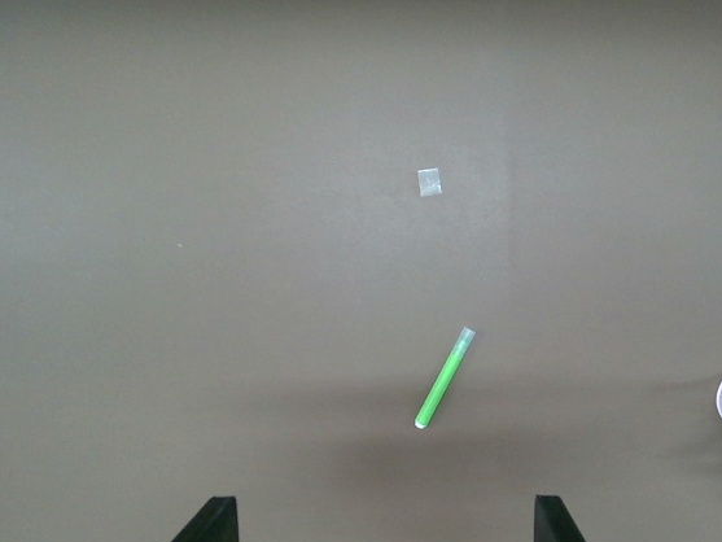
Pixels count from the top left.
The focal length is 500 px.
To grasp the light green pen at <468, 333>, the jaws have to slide right.
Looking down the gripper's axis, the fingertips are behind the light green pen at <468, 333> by 0.43 m.
